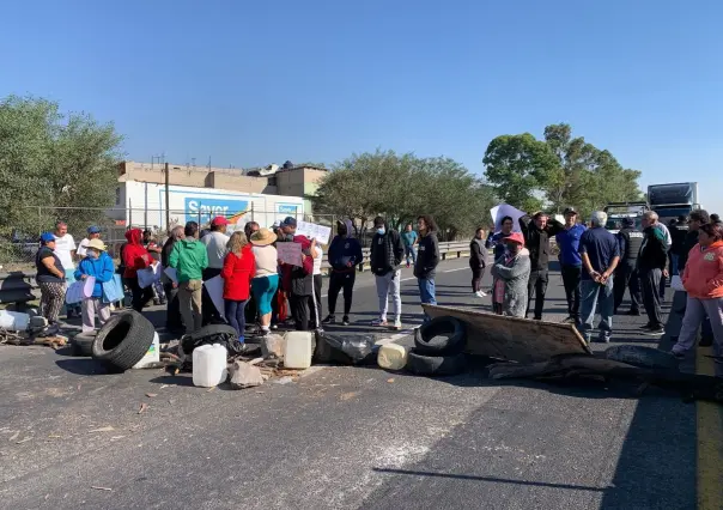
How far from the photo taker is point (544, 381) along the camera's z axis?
5.59m

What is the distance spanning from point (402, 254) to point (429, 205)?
2981cm

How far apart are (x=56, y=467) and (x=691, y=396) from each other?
5250 millimetres

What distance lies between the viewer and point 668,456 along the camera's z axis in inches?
152

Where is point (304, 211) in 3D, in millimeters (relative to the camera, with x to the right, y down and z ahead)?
(-4287, -3294, 41156)

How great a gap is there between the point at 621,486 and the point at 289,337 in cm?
383

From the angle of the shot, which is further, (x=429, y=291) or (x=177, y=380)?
(x=429, y=291)

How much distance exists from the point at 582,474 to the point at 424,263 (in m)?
5.23

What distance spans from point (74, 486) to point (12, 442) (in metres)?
1.20

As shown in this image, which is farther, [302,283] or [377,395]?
[302,283]

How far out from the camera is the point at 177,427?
460 cm

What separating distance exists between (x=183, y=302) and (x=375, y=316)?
3.70 m

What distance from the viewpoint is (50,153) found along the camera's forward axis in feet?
77.8

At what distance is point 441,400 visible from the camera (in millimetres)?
5184

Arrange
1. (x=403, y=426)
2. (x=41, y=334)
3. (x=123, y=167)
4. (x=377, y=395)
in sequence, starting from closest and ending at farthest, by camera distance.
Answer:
1. (x=403, y=426)
2. (x=377, y=395)
3. (x=41, y=334)
4. (x=123, y=167)

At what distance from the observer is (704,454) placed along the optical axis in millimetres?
3873

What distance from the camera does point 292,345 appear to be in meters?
6.27

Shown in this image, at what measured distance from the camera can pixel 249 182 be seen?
177 ft

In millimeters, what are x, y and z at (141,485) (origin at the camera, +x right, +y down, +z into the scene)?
(-1430, 1500, 3553)

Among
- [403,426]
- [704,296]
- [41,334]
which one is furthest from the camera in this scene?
[41,334]

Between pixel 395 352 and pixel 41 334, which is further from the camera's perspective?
pixel 41 334

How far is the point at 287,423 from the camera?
4648mm

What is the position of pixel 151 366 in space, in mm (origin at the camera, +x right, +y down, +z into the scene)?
(-2469, 1315, 6414)
